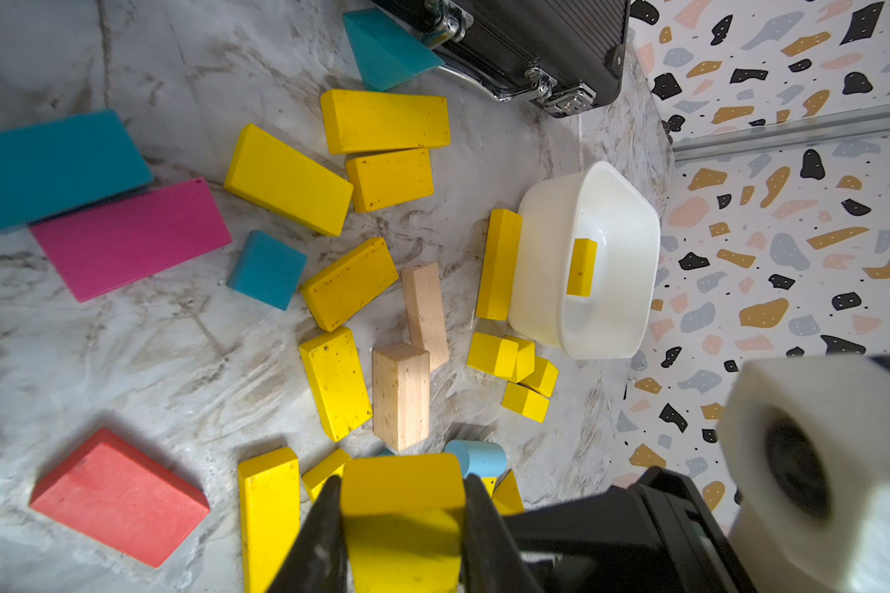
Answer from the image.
Query: With a gradient filter shading the lower part of the frame, which of the pink block seen at x=111, y=244 or the red block seen at x=108, y=491 receives heavier shading?
Result: the red block
Query: With y pointing up, when moving the mouse from the pink block seen at x=111, y=244 to the red block seen at x=108, y=491, is the vertical offset negative or positive?
Result: negative
